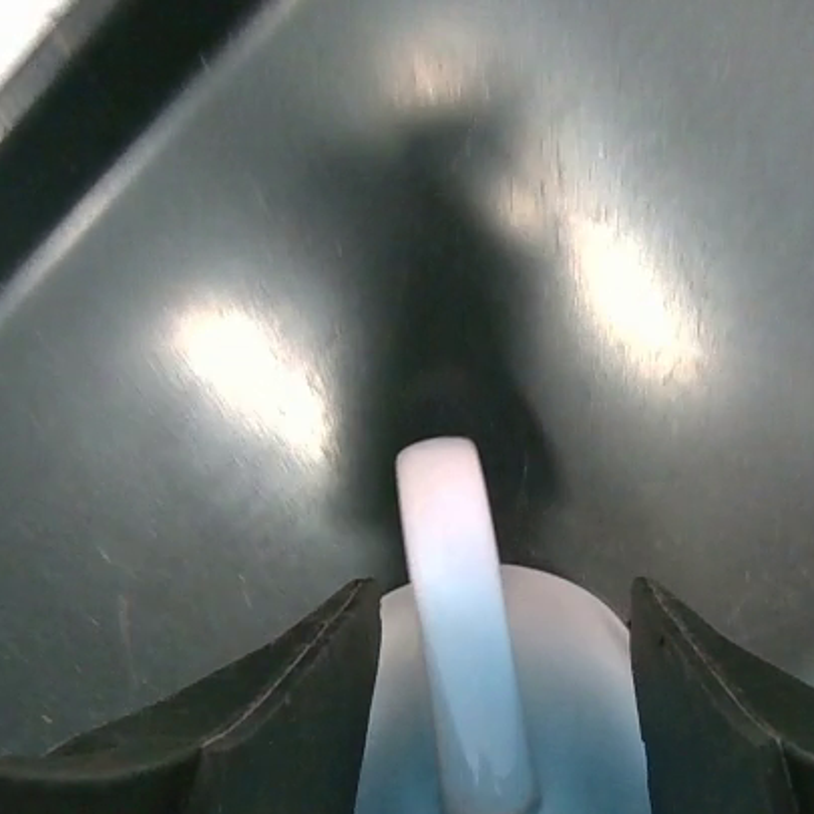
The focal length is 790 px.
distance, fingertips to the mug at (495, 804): 4.4 cm.
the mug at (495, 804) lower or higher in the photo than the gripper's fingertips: Lower.
